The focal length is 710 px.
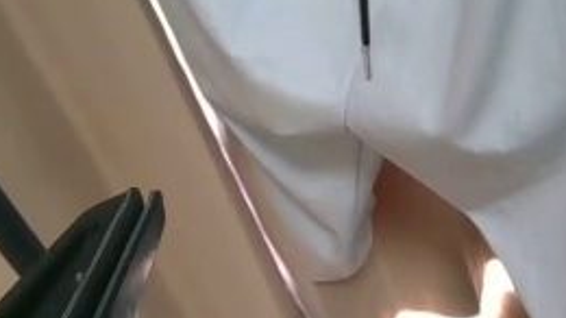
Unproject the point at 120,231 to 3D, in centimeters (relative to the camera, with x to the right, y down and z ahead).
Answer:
(-3.0, 1.4, 13.9)

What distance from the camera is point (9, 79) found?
64.1 cm

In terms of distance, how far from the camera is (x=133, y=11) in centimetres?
62.8

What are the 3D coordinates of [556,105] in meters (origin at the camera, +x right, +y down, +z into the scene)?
(0.123, -0.024, 0.312)

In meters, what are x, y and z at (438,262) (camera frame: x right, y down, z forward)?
(0.209, 0.137, 0.927)

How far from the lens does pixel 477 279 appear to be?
0.968m

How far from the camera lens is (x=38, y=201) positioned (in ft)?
2.277

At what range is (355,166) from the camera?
0.591 metres

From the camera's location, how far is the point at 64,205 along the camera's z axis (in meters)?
0.700

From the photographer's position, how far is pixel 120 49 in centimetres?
64.2

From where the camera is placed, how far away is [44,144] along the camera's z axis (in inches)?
26.73

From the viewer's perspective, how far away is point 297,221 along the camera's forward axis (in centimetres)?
70.1
